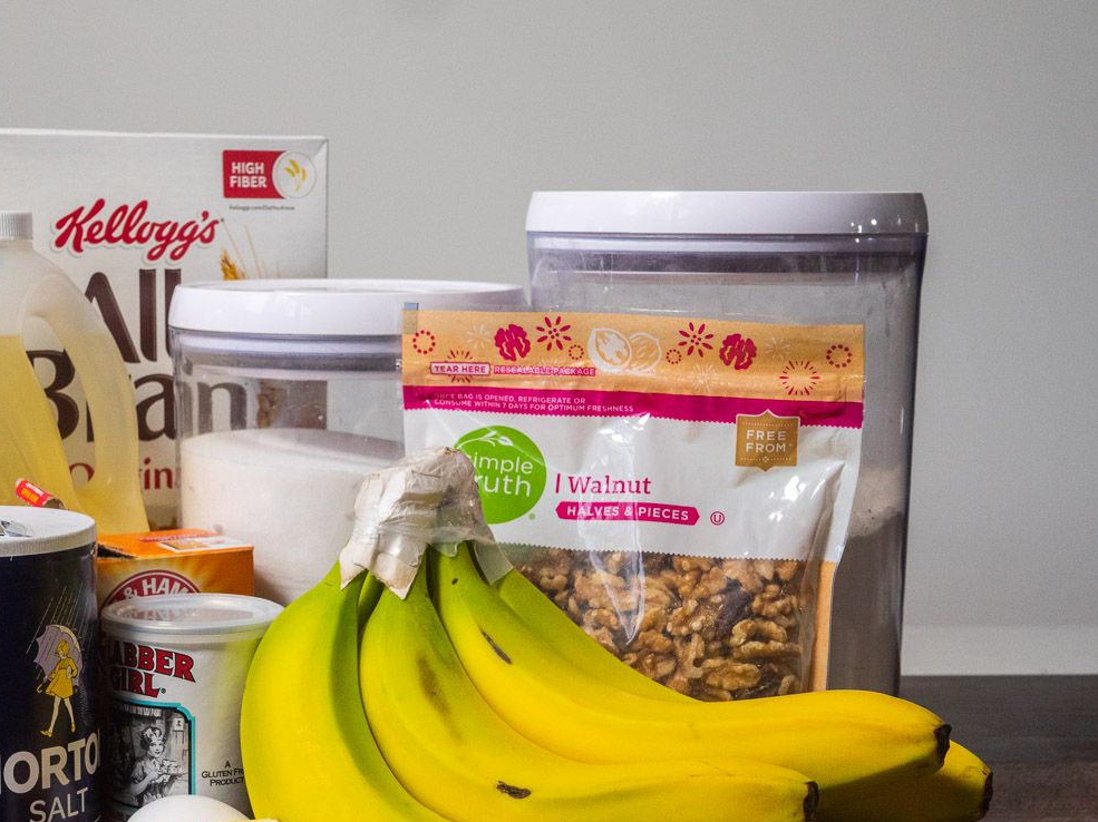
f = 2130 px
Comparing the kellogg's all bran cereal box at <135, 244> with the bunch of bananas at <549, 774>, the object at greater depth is the kellogg's all bran cereal box.
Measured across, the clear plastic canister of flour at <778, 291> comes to 156 millimetres.
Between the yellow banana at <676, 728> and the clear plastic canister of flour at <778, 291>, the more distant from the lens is the clear plastic canister of flour.
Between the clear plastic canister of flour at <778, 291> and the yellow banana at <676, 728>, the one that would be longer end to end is the clear plastic canister of flour.
